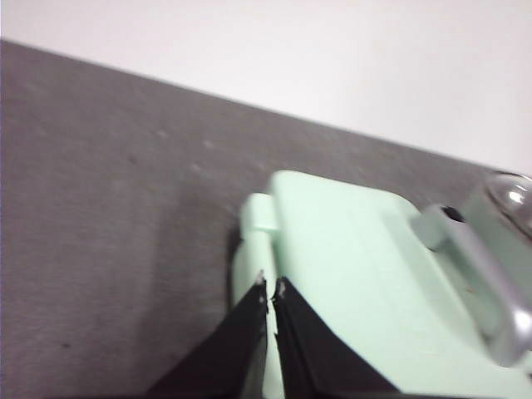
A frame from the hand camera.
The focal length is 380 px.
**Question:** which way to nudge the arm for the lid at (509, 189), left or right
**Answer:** right

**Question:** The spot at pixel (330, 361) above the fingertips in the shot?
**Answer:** no

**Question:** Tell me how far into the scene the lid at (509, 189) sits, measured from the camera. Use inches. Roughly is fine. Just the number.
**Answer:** 16

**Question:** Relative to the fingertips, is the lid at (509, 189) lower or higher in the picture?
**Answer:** higher

